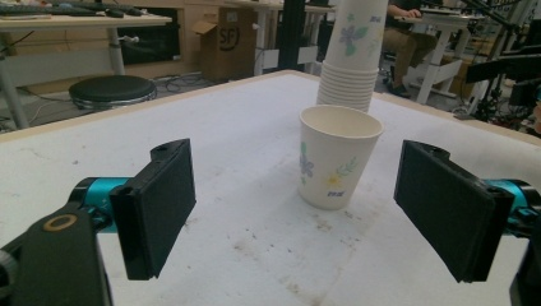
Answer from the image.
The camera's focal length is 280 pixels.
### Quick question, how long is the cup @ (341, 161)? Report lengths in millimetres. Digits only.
98

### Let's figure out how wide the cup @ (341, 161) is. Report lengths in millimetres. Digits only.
59

